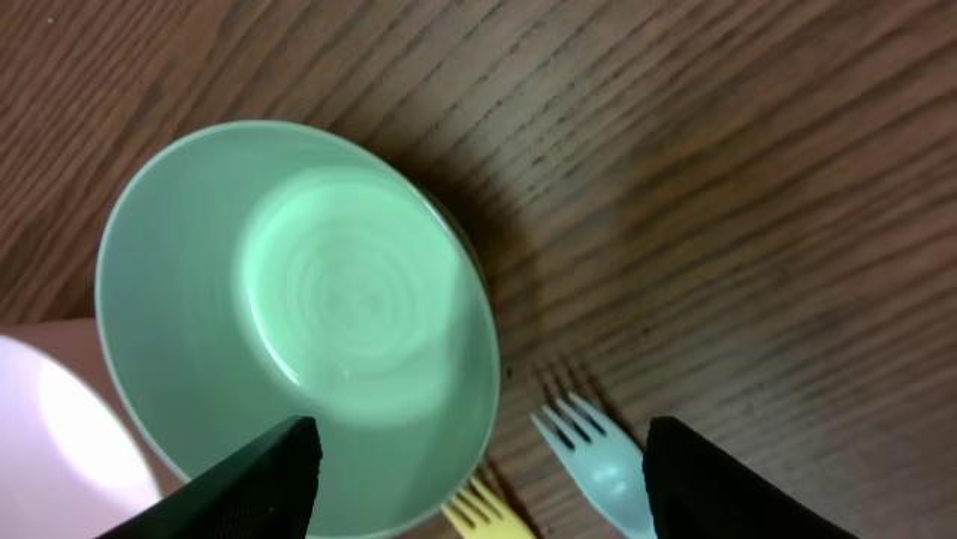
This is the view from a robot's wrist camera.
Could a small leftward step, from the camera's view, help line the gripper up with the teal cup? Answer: Yes
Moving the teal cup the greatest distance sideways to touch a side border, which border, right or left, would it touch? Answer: Right
